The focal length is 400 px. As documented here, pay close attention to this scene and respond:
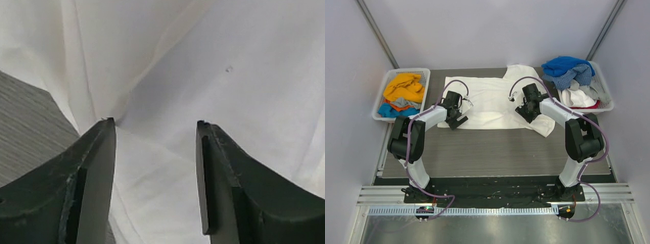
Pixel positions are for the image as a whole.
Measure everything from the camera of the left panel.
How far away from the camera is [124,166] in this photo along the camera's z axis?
0.182m

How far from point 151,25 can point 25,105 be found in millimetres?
69

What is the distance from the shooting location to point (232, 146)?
4.58 inches

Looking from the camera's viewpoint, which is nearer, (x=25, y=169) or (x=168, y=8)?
(x=168, y=8)

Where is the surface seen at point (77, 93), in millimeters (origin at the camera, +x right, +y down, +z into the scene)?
(-35, -12, 166)

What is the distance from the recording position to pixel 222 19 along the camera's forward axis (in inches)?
6.41

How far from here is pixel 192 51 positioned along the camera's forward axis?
166 millimetres

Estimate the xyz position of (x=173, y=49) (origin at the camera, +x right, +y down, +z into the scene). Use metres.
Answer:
(0.004, -0.030, 0.165)

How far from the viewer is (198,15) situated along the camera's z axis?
0.531 ft

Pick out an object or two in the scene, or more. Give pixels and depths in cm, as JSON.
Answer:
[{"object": "white shirt", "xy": [164, 208], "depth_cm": 19.4}]

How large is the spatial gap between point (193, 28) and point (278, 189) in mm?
94

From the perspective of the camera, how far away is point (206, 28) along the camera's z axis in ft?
0.536

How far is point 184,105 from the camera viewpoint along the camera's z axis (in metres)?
0.175

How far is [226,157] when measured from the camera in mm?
107

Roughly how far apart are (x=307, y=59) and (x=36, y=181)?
0.437 feet

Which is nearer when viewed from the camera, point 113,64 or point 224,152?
point 224,152

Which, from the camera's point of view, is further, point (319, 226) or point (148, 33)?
point (148, 33)

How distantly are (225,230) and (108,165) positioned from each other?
1.84 inches
